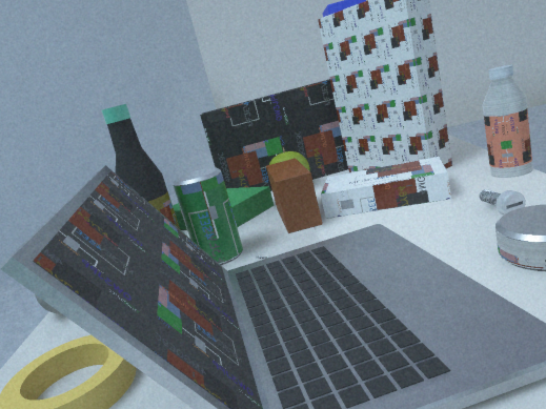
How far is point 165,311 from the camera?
0.297 metres

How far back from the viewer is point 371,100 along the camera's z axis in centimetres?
81.0

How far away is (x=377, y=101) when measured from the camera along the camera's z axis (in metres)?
0.801

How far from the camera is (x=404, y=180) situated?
648mm

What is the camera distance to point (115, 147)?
544mm

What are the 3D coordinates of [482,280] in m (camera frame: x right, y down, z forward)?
(0.192, 0.070, 0.425)

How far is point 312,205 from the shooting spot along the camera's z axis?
65.3cm

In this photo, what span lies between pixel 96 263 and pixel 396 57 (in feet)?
2.030

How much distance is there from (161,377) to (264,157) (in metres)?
0.706

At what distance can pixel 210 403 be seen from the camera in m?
0.246

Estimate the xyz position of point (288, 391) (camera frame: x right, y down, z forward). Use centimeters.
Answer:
(1.1, 13.0, 31.7)

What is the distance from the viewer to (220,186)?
0.592 meters

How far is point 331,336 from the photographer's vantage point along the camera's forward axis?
36.9cm

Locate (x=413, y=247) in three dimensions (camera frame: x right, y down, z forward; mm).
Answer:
(149, 46, 490)

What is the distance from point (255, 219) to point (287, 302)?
1.113 ft
